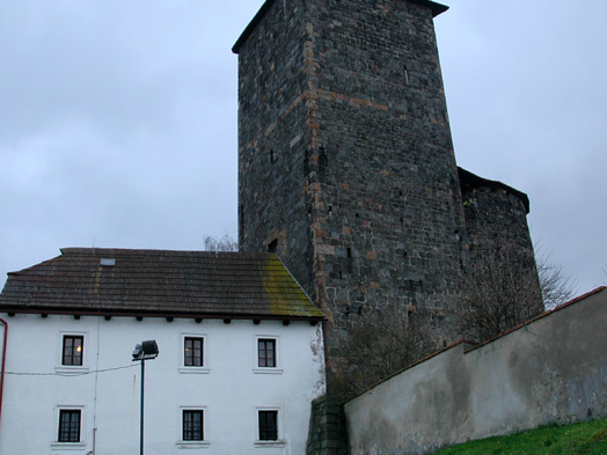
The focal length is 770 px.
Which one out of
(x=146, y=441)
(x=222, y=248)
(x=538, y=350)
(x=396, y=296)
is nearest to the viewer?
(x=538, y=350)

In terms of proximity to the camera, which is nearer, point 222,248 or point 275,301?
point 275,301

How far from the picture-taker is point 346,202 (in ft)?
83.8

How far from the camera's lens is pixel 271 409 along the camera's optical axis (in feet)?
73.2

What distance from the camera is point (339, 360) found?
23.2 m

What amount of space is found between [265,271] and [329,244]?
2296 mm

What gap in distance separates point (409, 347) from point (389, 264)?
366 cm

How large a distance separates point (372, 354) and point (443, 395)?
21.2ft

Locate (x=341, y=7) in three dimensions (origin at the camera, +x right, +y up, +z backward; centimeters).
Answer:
(138, 809, -2833)

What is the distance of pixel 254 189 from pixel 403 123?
6.13 m

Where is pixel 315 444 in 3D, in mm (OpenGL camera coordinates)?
(346, -6145, -21857)

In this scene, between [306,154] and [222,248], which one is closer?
[306,154]

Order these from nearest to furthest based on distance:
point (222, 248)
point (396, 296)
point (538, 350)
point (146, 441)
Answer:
point (538, 350) → point (146, 441) → point (396, 296) → point (222, 248)

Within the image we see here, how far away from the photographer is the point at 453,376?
16.1m

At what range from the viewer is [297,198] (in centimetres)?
2599

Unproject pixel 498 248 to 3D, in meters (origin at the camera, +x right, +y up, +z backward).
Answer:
(7.25, -0.77, -28.60)

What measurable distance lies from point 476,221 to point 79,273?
14399 millimetres

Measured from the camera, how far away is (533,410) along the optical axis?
13555mm

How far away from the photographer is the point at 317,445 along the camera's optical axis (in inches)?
855

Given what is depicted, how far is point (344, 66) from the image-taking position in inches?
1084

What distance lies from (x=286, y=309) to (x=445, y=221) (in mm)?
7272

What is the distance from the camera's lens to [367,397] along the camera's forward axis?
20.3 meters
